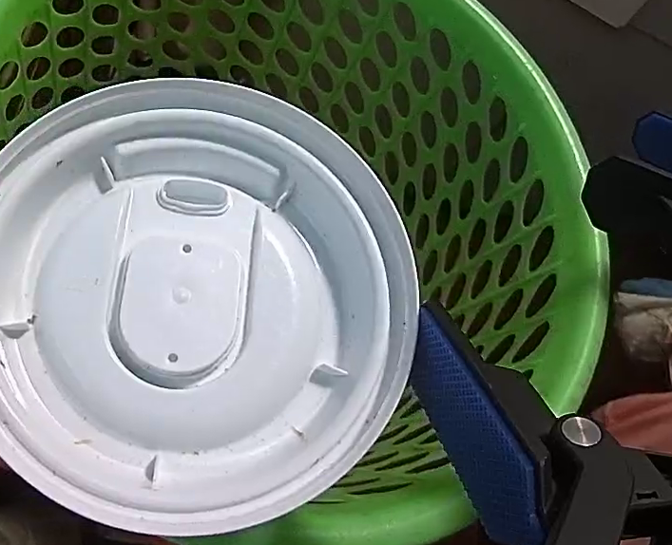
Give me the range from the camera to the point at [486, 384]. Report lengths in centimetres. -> 9.7
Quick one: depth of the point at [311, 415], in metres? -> 0.114
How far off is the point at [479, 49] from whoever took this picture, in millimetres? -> 273
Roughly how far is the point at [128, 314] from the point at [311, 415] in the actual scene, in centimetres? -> 4.1
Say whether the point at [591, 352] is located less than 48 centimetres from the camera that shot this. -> yes
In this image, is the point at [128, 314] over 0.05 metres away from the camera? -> yes
